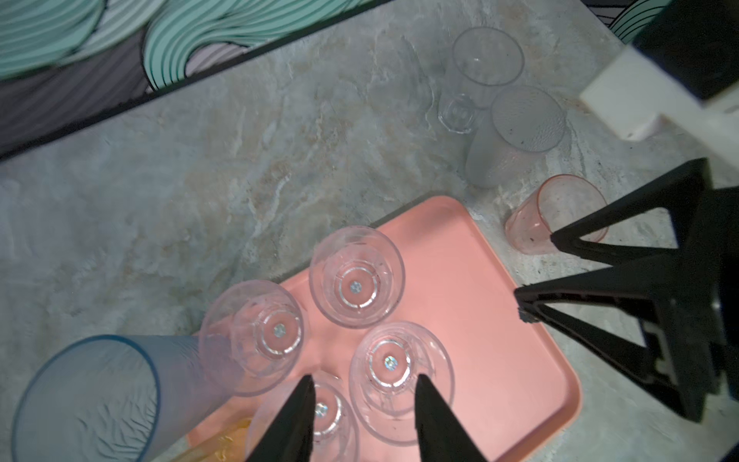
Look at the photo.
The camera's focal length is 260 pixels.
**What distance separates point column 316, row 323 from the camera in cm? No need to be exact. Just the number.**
30

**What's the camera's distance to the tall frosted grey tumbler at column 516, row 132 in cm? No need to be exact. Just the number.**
26

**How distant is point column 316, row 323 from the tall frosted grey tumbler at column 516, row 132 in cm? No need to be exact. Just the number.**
29

